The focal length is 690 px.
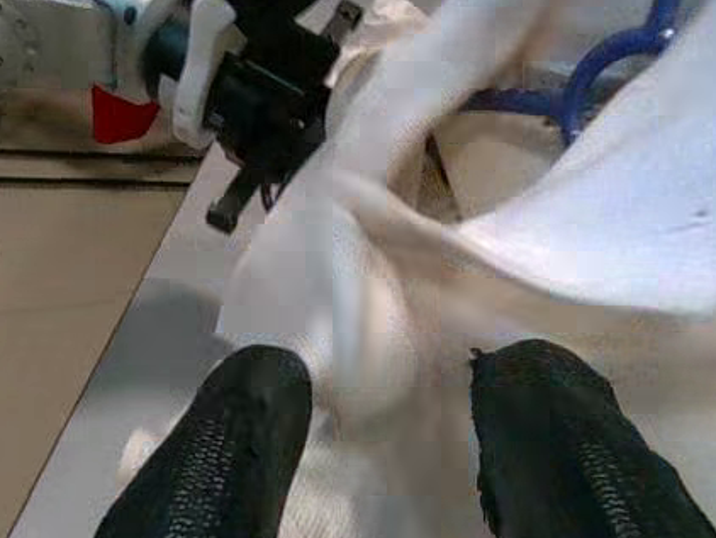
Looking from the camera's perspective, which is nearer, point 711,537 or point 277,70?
point 711,537

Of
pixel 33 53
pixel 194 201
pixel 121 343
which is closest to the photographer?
pixel 33 53

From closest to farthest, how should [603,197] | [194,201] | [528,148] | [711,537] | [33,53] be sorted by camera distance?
[711,537]
[603,197]
[528,148]
[33,53]
[194,201]

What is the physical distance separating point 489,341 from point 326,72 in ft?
0.59

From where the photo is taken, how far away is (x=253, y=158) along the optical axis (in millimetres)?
278

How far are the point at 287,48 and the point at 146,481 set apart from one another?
0.735 ft

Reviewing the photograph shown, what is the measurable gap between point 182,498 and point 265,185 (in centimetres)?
23.6

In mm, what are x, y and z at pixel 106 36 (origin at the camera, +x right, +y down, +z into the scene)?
(-100, -92, 268)

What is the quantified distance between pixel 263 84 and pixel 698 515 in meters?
0.23

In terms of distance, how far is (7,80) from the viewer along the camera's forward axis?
0.27 m

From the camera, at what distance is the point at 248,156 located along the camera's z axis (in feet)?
0.92

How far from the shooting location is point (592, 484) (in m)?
0.07

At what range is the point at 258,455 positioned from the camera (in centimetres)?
7.1

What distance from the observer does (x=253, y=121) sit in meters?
0.27

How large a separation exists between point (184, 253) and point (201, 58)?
180 mm

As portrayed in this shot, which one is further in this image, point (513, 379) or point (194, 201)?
point (194, 201)

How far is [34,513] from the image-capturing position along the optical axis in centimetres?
25.7

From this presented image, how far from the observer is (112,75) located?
0.919ft

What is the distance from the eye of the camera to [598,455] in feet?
0.23

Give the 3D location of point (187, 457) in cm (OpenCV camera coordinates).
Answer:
(-1.7, 1.9, 6.7)

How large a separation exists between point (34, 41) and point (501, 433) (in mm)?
250

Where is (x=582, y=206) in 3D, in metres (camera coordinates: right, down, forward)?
(0.037, -0.010, 0.114)

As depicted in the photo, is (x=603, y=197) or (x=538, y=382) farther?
(x=603, y=197)
